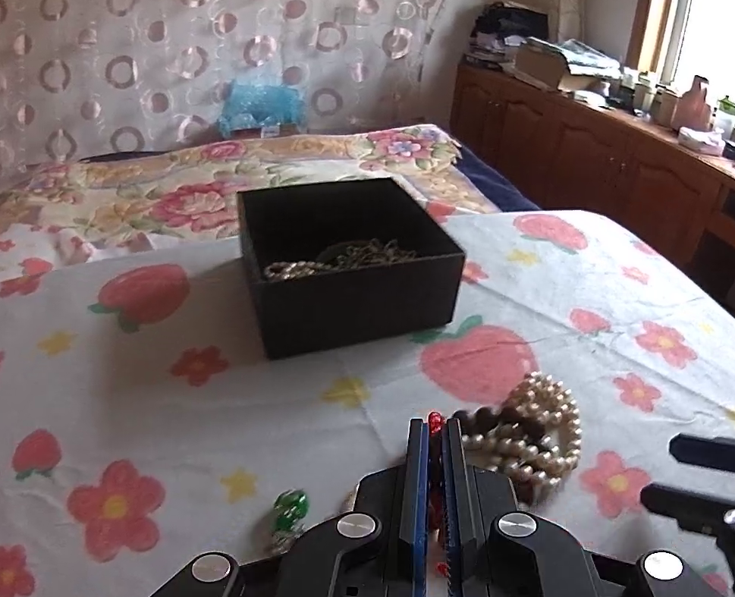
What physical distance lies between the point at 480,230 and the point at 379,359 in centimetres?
20.8

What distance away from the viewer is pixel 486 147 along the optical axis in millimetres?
2062

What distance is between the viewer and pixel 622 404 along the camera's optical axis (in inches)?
10.14

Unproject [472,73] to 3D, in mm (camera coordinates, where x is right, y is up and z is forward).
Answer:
(479, 1111, 2060)

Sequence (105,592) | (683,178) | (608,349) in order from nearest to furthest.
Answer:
(105,592), (608,349), (683,178)

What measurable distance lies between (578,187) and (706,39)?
3.133 feet

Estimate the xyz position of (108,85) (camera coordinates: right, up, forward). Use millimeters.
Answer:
(-1147, 911, 1642)

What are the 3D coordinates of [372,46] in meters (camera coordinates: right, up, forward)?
(-0.013, 1.166, 1.946)

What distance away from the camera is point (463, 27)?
201.8 centimetres

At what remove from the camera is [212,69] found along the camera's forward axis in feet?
5.92

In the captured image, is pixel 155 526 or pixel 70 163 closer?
pixel 155 526

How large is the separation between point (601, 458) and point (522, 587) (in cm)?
19.9

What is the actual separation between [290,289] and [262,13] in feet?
6.50

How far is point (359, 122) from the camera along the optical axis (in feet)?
7.04

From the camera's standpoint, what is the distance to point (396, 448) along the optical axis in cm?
23.1

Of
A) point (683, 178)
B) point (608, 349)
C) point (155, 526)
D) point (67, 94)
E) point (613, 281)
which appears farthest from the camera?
point (67, 94)

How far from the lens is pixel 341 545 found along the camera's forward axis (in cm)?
7.1

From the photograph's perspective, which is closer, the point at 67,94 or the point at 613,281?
the point at 613,281

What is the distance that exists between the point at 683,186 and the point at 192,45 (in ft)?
6.41

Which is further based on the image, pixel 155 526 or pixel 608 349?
pixel 608 349

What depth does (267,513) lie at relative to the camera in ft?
0.64

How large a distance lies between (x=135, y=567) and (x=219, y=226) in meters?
0.90

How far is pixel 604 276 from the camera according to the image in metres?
0.38
